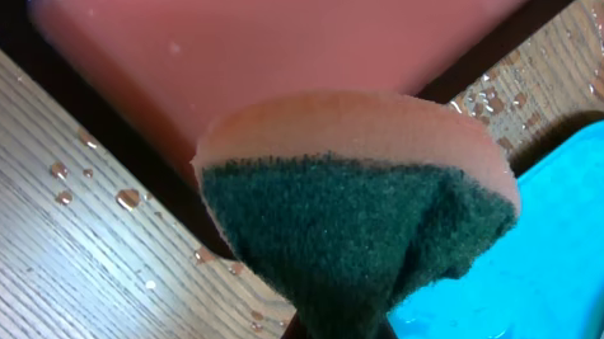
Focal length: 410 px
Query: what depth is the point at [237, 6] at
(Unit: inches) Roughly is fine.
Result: ~9 in.
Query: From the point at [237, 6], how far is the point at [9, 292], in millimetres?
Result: ~220 mm.
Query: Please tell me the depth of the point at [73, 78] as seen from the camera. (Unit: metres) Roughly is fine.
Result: ~0.22 m.
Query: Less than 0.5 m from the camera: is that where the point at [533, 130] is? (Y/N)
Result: Y.
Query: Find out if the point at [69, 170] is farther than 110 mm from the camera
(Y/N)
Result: Y.
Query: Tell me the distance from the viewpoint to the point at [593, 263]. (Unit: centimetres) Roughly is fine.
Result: ~28 cm.
